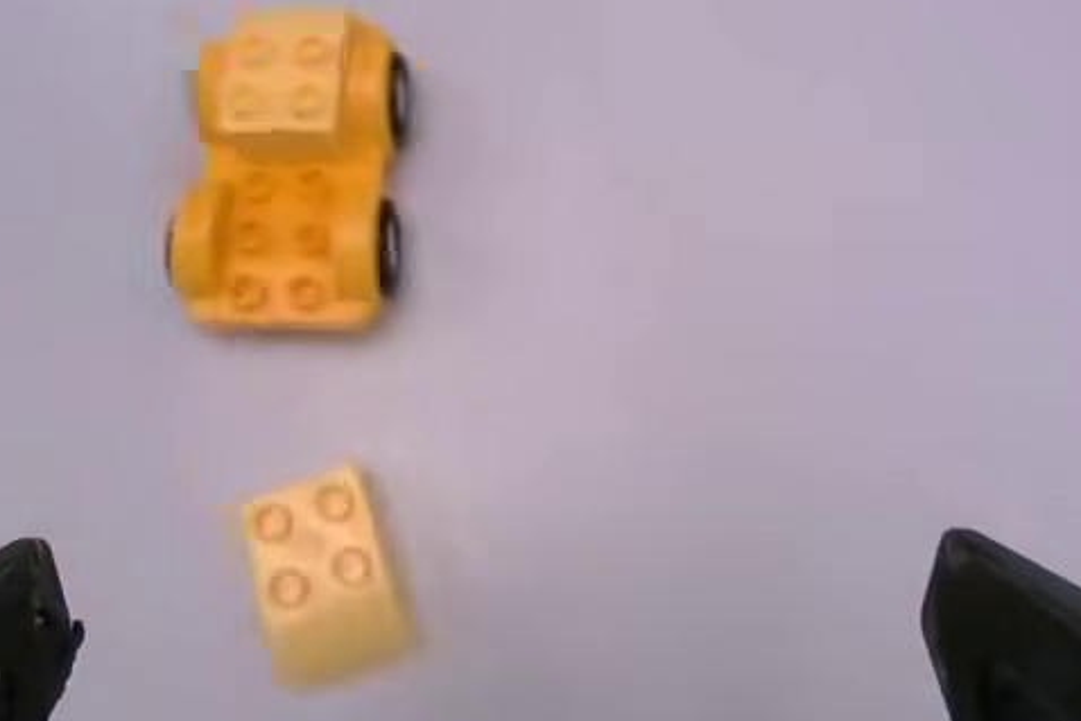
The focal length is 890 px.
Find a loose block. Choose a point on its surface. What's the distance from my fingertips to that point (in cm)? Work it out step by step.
Where the fingertips would meet: at (497, 586), depth ≈ 9.5 cm
Loose block: at (326, 586), depth ≈ 21.7 cm
Ahead = object depth − fingertip depth = 21.7 − 9.5 = 12.2 cm
Right of the fingertips ≈ -4.1 cm
Down from the fingertips ≈ 4.5 cm
Distance = √(ahead² + right² + down²) = √(12.2² + (-4.1)² + 4.5²) = 13.6 cm
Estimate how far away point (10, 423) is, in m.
0.251
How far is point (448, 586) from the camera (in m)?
0.234
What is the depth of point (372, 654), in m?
0.221
